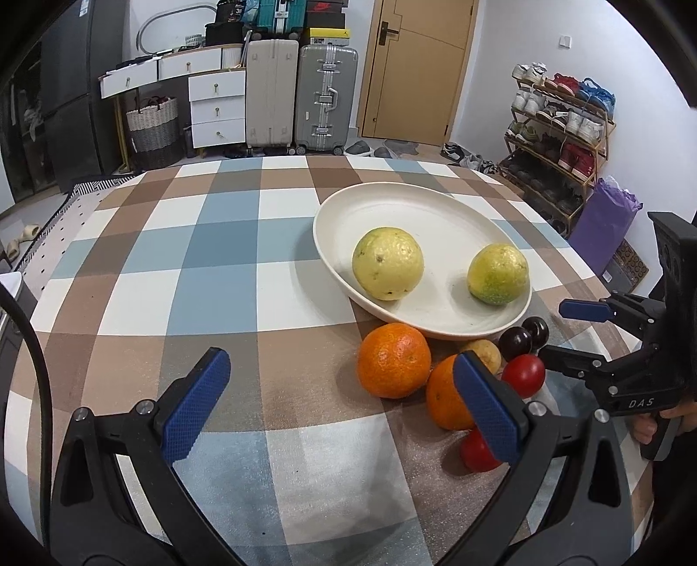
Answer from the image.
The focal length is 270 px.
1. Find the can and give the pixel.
Can not found
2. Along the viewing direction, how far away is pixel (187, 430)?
~65 mm
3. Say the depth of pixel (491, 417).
~71 mm
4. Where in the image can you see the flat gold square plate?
Can't see any flat gold square plate
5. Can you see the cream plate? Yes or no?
Yes
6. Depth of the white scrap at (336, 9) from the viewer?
Not found
